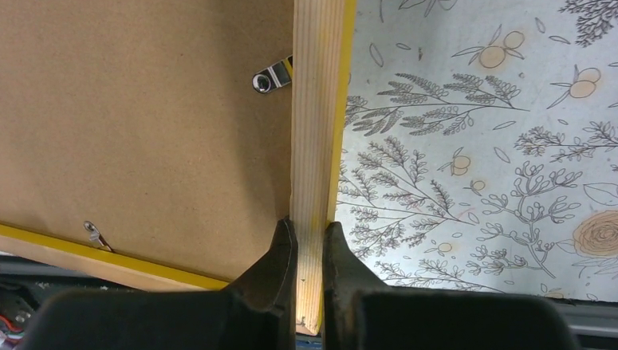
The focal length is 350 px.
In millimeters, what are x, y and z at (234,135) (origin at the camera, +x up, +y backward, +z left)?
(17, -146, 31)

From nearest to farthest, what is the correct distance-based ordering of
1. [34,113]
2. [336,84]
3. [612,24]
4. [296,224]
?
[336,84] → [296,224] → [612,24] → [34,113]

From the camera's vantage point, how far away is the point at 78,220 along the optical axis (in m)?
0.201

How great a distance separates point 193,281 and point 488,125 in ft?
0.591

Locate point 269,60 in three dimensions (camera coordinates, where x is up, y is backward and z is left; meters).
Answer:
(0.042, -0.128, 0.014)

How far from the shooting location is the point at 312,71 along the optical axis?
0.343ft

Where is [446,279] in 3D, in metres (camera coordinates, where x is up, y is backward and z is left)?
(-0.079, -0.255, -0.104)

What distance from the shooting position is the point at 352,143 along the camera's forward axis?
206 millimetres

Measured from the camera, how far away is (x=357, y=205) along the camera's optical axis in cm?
23.0

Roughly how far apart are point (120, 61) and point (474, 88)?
167 mm

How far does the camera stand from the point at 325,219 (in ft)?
0.414

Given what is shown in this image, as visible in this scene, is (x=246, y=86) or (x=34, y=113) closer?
(x=246, y=86)

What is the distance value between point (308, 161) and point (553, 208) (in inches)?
6.92

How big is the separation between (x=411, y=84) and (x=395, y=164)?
0.050m

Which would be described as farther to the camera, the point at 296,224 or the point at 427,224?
the point at 427,224

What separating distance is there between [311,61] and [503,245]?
0.198m

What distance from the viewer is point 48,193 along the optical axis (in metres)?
0.198

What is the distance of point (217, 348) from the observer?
1.17 inches

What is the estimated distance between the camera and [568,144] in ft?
0.599

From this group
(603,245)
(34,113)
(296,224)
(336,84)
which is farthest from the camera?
(603,245)

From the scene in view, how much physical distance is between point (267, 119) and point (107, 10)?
0.077m

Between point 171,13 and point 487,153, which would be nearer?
point 171,13

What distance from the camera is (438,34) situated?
16.5 cm
